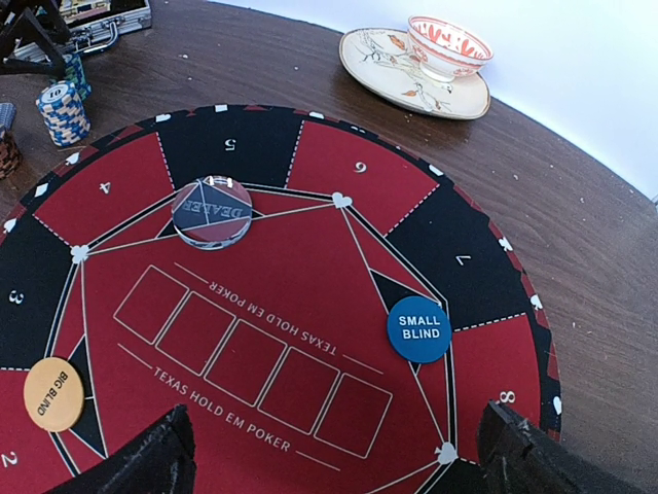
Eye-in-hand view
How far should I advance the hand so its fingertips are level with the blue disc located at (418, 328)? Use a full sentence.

The forward offset of the blue disc located at (418, 328) from the gripper's fingertips along the tool axis is 12.5 cm.

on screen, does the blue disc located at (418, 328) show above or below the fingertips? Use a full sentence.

In the image, the blue disc located at (418, 328) is above the fingertips.

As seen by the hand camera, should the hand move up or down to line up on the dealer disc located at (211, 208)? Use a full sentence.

In image space, the end effector points at the dealer disc located at (211, 208) after moving up.

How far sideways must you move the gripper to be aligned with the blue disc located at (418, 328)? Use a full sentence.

Lining my fingers up with the blue disc located at (418, 328) takes a sideways move of 5.6 cm to the right.

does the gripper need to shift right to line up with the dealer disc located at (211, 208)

nope

